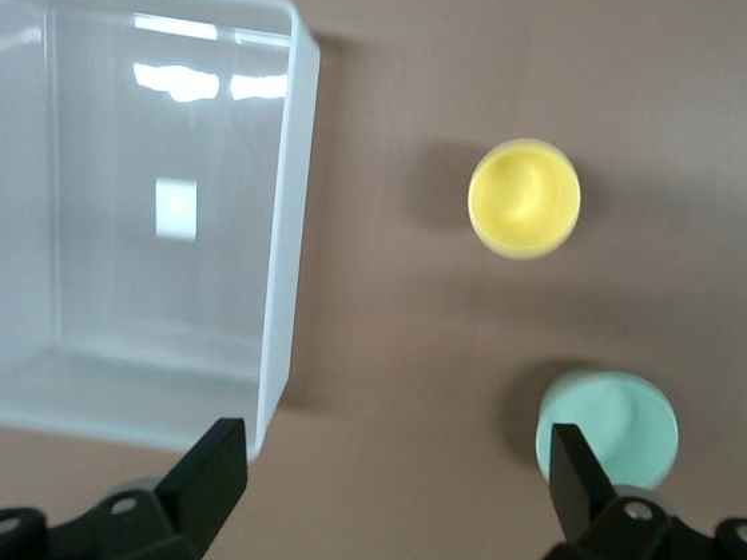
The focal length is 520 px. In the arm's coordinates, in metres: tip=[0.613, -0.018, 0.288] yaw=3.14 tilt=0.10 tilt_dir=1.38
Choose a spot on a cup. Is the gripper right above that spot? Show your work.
Cup: pixel (523, 197)
Spot straight below the gripper: (426, 264)
Gap right in the picture ≈ 0.083 m
Gap up in the picture ≈ 0.056 m
Picture right, in the arm's axes = (cos(yaw), sin(yaw)) = (cos(3.14), sin(3.14)) = (-1.000, 0.002)
Picture up, in the arm's axes = (-sin(yaw), cos(yaw)) = (-0.002, -1.000)
Move = gap right × picture right + gap up × picture up = 0.083 × (-1.000, 0.002) + 0.056 × (-0.002, -1.000) = (-0.083, -0.056) m
Goal = tip + move = (0.613, -0.018) + (-0.083, -0.056) = (0.530, -0.074) m
Length of the move = √((-0.083)² + (-0.056)²) = 0.100 m
Lined up (within 0.02 m)? 0.100 ≥ 0.02, so no
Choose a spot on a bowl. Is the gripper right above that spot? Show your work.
Bowl: pixel (607, 431)
Spot straight below the gripper: (426, 264)
Gap right in the picture ≈ 0.165 m
Gap up in the picture ≈ -0.164 m
Picture right, in the arm's axes = (cos(yaw), sin(yaw)) = (cos(3.14), sin(3.14)) = (-1.000, 0.002)
Picture up, in the arm's axes = (-sin(yaw), cos(yaw)) = (-0.002, -1.000)
Move = gap right × picture right + gap up × picture up = 0.165 × (-1.000, 0.002) + (-0.164) × (-0.002, -1.000) = (-0.165, 0.164) m
Goal = tip + move = (0.613, -0.018) + (-0.165, 0.164) = (0.448, 0.146) m
Length of the move = √((-0.165)² + 0.164²) = 0.233 m
Lined up (within 0.02 m)? 0.233 ≥ 0.02, so no
